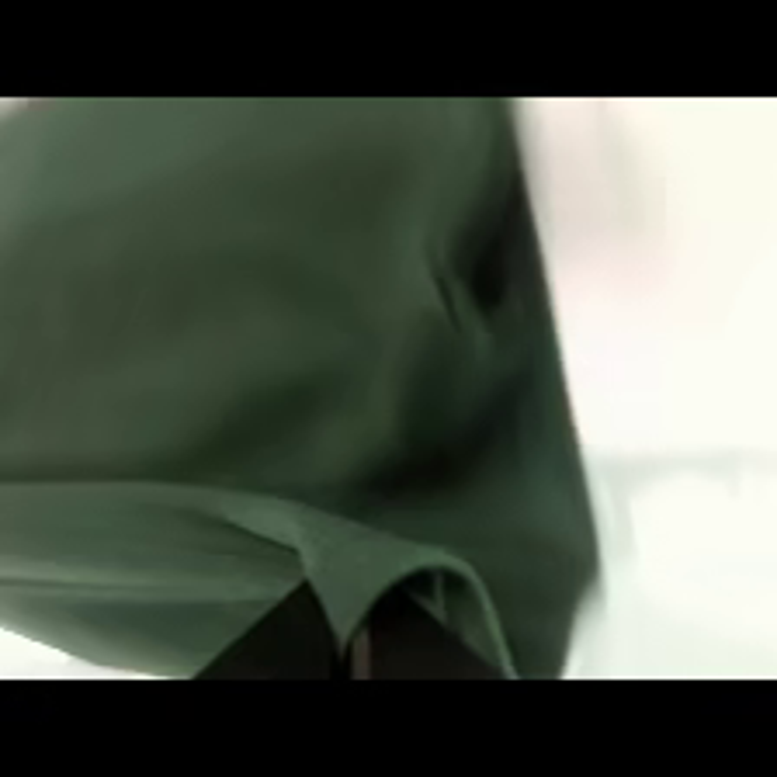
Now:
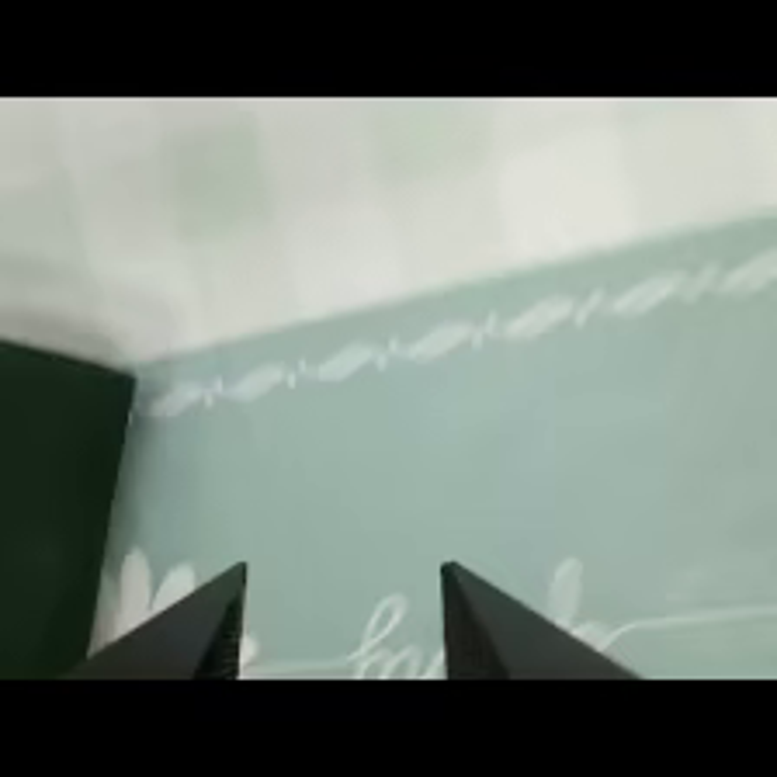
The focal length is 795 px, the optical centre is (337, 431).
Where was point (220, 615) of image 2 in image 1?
on the gripper
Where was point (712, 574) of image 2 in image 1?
out of view
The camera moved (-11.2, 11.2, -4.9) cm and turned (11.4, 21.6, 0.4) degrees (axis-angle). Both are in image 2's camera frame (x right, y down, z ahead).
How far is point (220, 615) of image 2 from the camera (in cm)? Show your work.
In image 1: it moves with the camera, so can't triangulate
Estimated depth ≈ 16.3 cm
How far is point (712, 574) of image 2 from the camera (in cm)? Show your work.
In image 1: out of view, so can't triangulate
Estimated depth ≈ 27.8 cm
